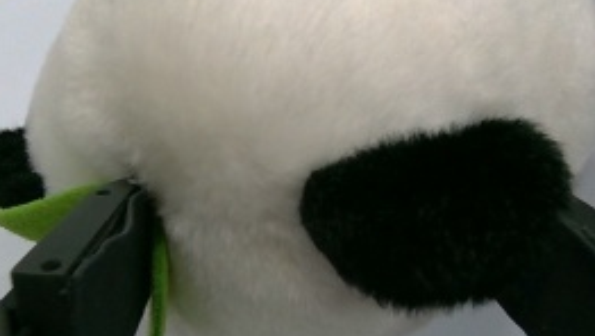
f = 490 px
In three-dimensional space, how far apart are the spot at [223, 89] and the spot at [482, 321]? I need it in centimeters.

About 13.7 centimeters.

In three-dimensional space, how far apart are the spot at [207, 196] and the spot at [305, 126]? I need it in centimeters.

About 2.1 centimeters.

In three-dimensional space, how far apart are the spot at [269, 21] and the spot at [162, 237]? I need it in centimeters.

About 4.5 centimeters.

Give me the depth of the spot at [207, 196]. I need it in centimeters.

About 8.6 centimeters.

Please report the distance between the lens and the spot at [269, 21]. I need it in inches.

Around 3.5 inches.

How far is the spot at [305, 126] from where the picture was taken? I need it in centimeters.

Roughly 8.7 centimeters from the viewpoint.

